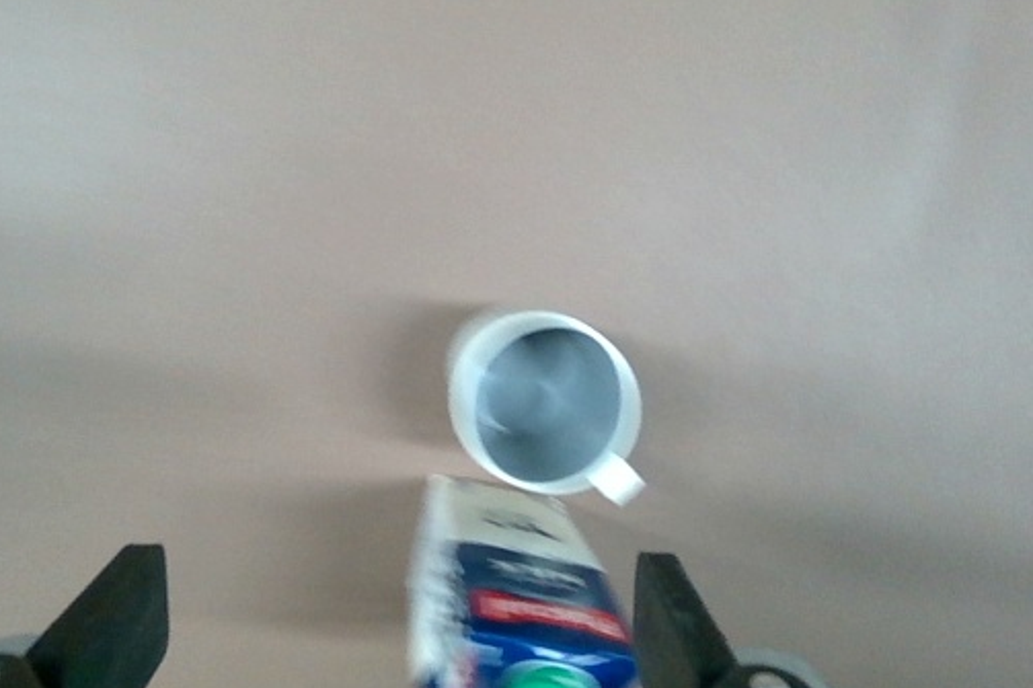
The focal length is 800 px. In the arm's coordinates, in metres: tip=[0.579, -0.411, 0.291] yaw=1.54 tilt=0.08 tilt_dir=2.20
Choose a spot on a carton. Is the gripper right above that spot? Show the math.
Carton: pixel (518, 658)
Going straight down, the gripper lands at: (401, 385)
Offset right in the image ≈ 0.040 m
Offset up in the image ≈ -0.070 m
Image right, in the arm's axes = (cos(yaw), sin(yaw)) = (cos(1.54), sin(1.54)) = (0.031, 1.000)
Image up, in the arm's axes = (-sin(yaw), cos(yaw)) = (-1.000, 0.031)
Move = offset right × image right + offset up × image up = 0.040 × (0.031, 1.000) + (-0.070) × (-1.000, 0.031) = (0.071, 0.038) m
Target = tip + move = (0.579, -0.411) + (0.071, 0.038) = (0.650, -0.373) m
Distance to move = √(0.071² + 0.038²) = 0.081 m
Lined up (within 0.02 m)? 0.081 ≥ 0.02, so no
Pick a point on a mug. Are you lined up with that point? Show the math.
Mug: pixel (547, 401)
Going straight down, the gripper lands at: (401, 385)
Offset right in the image ≈ 0.083 m
Offset up in the image ≈ -0.010 m
Image right, in the arm's axes = (cos(yaw), sin(yaw)) = (cos(1.54), sin(1.54)) = (0.031, 1.000)
Image up, in the arm's axes = (-sin(yaw), cos(yaw)) = (-1.000, 0.031)
Move = offset right × image right + offset up × image up = 0.083 × (0.031, 1.000) + (-0.010) × (-1.000, 0.031) = (0.013, 0.083) m
Target = tip + move = (0.579, -0.411) + (0.013, 0.083) = (0.592, -0.328) m
Distance to move = √(0.013² + 0.083²) = 0.084 m
Lined up (within 0.02 m)? 0.084 ≥ 0.02, so no
